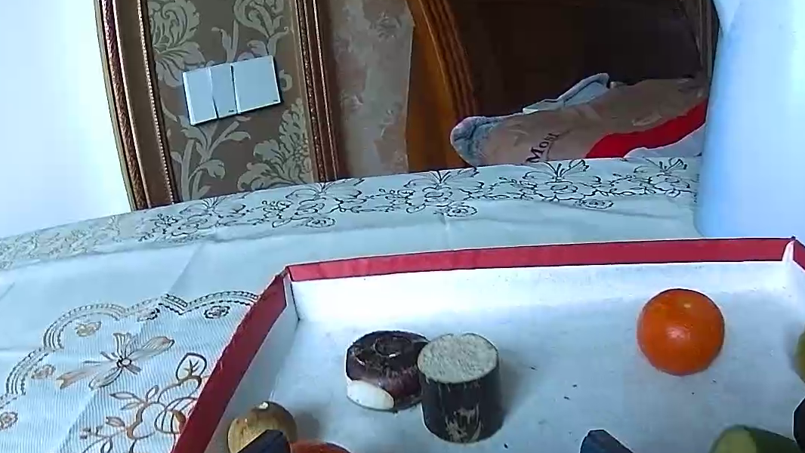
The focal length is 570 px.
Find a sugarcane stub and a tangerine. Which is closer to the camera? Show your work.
Sugarcane stub: pixel (461, 387), depth ≈ 21.3 cm
Tangerine: pixel (680, 331), depth ≈ 24.0 cm
Depths: 21.3 < 24.0
Answer: sugarcane stub
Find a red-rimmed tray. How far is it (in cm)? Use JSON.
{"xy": [518, 253], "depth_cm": 31.5}
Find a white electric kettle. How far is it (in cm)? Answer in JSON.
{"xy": [797, 104], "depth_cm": 30.9}
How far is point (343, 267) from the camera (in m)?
0.311
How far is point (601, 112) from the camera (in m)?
1.231
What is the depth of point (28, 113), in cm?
66.3
